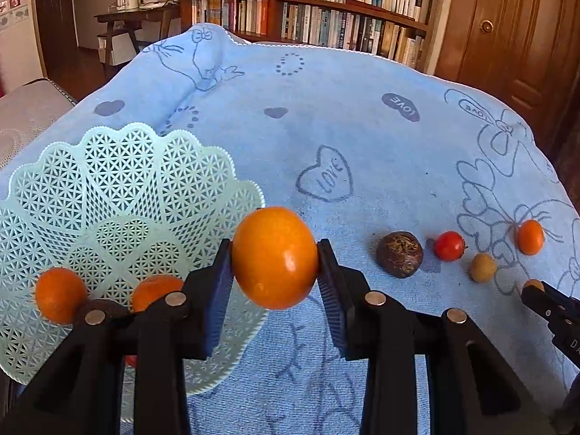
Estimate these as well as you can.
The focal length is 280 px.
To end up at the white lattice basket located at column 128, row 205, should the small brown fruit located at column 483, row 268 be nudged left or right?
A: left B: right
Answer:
A
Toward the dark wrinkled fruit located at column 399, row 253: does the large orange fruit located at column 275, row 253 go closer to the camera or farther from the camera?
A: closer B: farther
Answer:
B
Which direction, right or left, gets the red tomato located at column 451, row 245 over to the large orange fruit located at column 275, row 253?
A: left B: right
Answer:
A
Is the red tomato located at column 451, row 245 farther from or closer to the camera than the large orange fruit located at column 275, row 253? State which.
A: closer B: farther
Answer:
B
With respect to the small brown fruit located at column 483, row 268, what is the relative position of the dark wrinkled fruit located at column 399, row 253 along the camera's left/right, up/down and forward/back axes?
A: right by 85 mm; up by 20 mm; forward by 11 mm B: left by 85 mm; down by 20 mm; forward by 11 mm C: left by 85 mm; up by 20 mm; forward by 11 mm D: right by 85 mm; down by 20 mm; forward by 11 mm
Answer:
C
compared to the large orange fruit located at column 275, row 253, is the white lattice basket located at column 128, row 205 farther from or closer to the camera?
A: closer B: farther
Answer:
B
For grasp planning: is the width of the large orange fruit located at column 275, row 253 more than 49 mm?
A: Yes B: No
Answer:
B
